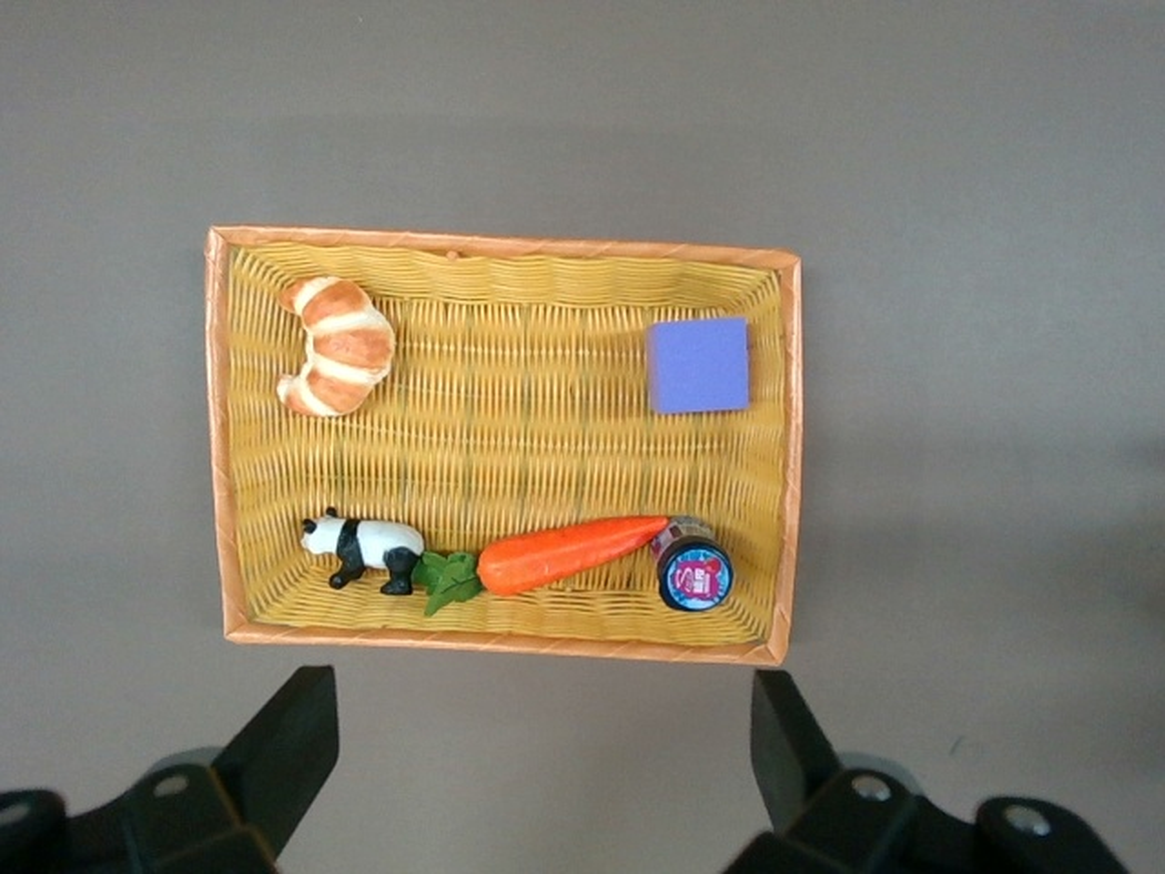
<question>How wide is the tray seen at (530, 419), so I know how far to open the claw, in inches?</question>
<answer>10.9 inches</answer>
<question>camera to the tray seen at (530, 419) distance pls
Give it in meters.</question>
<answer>0.532 meters</answer>
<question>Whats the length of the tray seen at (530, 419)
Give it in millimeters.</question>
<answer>399 millimeters</answer>
